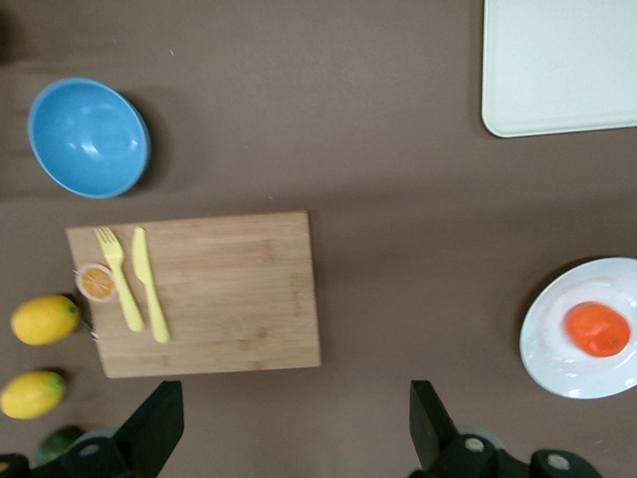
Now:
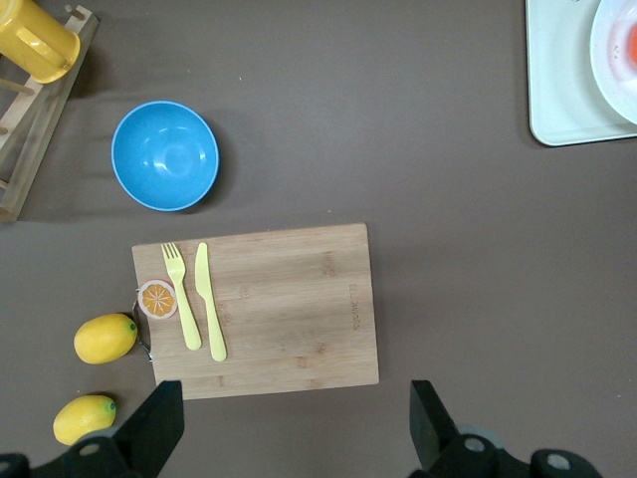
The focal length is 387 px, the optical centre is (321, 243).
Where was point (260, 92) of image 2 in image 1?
[194, 68]
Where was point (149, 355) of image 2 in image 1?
[93, 334]
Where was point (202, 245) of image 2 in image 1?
[139, 230]
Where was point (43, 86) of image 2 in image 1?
out of view
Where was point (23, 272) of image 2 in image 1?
out of view
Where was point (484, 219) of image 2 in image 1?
[428, 210]
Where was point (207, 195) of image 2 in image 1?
[141, 179]
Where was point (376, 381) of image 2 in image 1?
[318, 364]
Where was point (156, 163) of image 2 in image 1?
[82, 145]
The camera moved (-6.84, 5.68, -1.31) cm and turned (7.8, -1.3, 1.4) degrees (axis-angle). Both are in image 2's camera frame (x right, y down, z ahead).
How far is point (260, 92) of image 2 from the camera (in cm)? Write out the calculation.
Same point in image 1: (194, 68)
Lens distortion: small
With the camera's turn undone = (194, 68) rotated by (-7.8, 1.3, -1.4) degrees = (206, 132)
Disparity in x = 206 - 260 = -54 px
Pixels from centre = 206 - 321 = -115 px
Depth = (focal length * move right - pixels from centre * move ahead) / disparity = (387 * (-6.84) - (-115) * (-1.31)) / (-54) = (-2647.08 - 150.65) / (-54) = -2797.73 / (-54) = 51.8 cm
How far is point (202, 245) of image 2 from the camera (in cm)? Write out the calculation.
Same point in image 1: (139, 230)
Lens distortion: small
With the camera's turn undone = (139, 230) rotated by (-7.8, 1.3, -1.4) degrees = (149, 287)
Disparity in x = 149 - 202 = -53 px
Pixels from centre = 149 - 321 = -172 px
Depth = (focal length * move right - pixels from centre * move ahead) / disparity = (387 * (-6.84) - (-172) * (-1.31)) / (-53) = (-2647.08 - 225.32) / (-53) = -2872.4 / (-53) = 54.2 cm
